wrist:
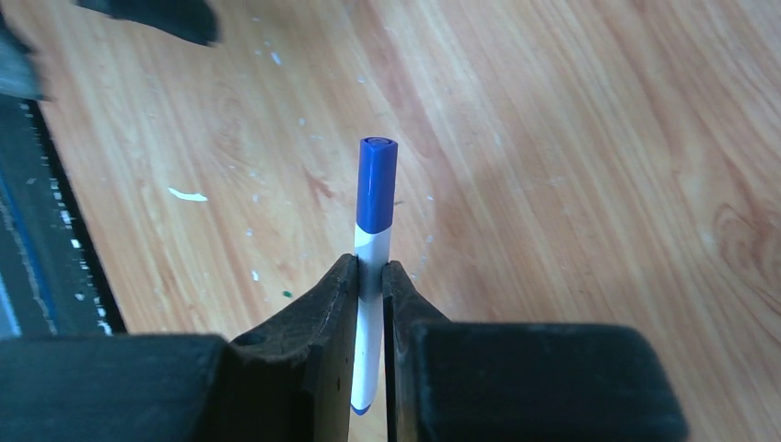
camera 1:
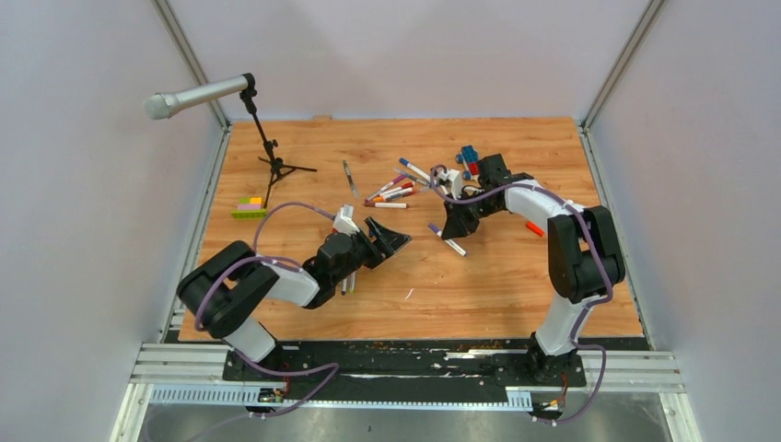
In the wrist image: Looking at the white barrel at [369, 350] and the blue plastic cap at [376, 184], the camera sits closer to the blue plastic cap.
